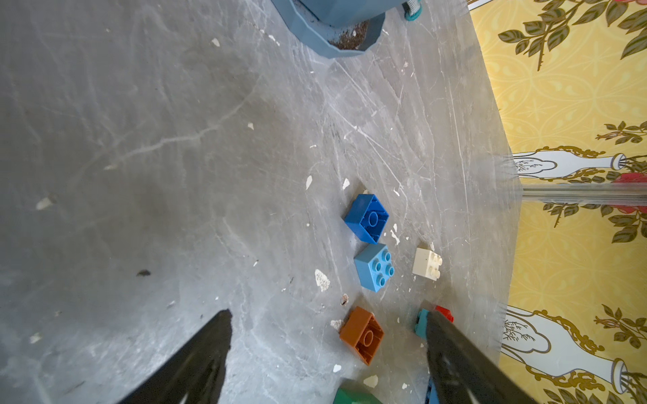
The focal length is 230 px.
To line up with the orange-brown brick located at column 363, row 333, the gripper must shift right.
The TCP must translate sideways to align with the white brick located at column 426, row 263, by 12.7 cm right.
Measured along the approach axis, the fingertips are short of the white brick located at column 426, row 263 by 15.5 cm.
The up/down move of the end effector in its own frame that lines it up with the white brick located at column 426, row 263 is 11.0 cm down.
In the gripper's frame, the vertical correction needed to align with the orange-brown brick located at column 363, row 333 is 10.7 cm down.
